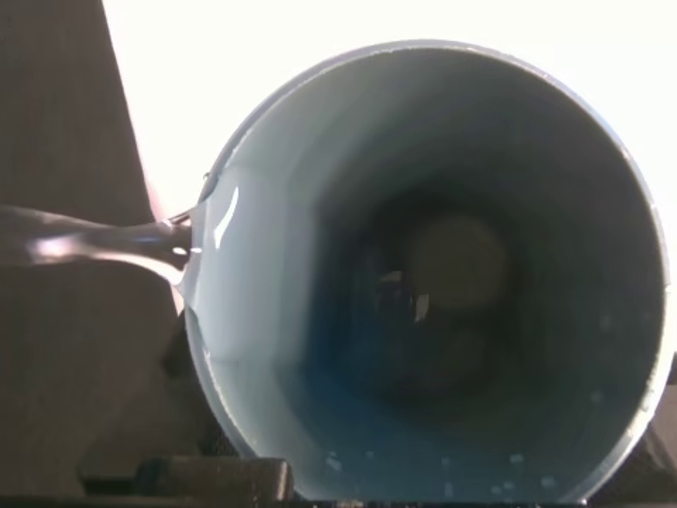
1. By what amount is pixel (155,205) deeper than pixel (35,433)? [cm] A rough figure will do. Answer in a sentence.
Depth difference is 10 centimetres.
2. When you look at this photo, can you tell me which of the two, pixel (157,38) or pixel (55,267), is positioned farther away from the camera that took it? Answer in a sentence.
Pixel (157,38) sits farther back.
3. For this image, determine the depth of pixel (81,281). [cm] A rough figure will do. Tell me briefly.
Estimated at 29 centimetres.
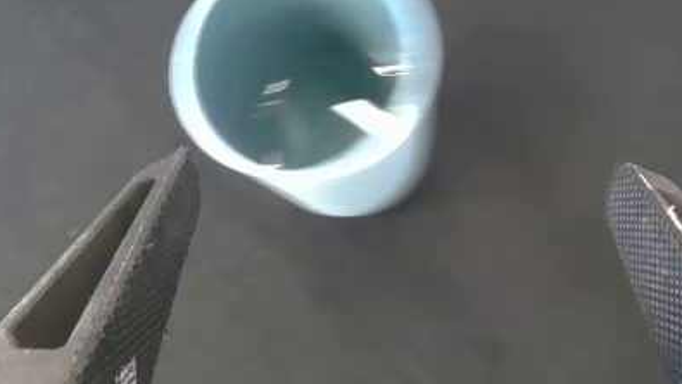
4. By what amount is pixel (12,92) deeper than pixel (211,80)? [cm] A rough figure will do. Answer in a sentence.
Depth difference is 12 centimetres.
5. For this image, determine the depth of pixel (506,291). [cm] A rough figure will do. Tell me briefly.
Estimated at 24 centimetres.
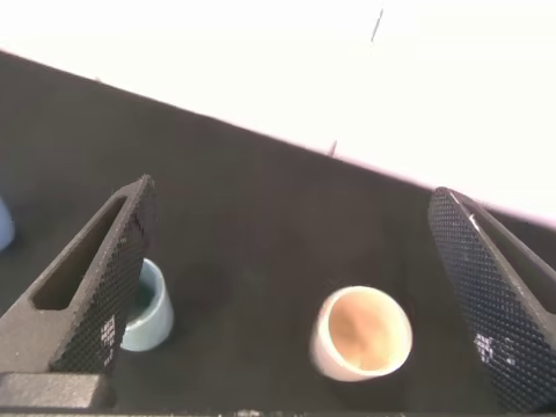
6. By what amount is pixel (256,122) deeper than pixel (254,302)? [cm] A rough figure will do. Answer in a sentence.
Depth difference is 13 centimetres.
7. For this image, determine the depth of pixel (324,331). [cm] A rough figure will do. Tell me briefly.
Estimated at 33 centimetres.
